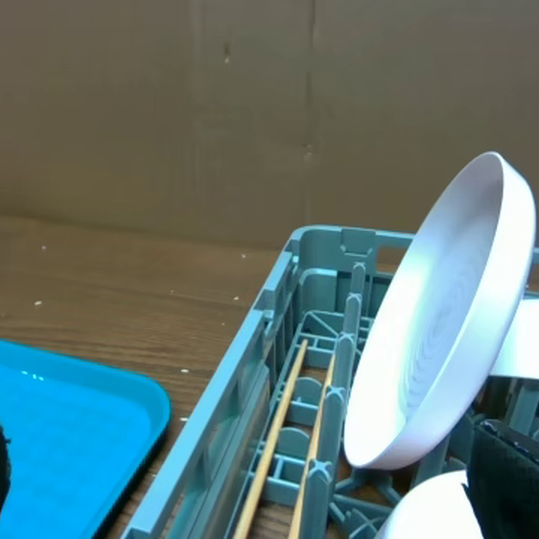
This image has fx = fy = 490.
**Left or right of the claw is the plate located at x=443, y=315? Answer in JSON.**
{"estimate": "right"}

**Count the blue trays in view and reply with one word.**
One

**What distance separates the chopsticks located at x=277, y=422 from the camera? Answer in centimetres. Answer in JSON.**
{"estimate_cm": 32.4}

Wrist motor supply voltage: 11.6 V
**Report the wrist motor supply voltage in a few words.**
11.6 V

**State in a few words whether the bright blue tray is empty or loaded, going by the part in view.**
Empty in the visible part

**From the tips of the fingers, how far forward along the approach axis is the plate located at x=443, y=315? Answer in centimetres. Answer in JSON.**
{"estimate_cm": 18.1}

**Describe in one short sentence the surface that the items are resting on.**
The items are on a brown wood-grain surface.

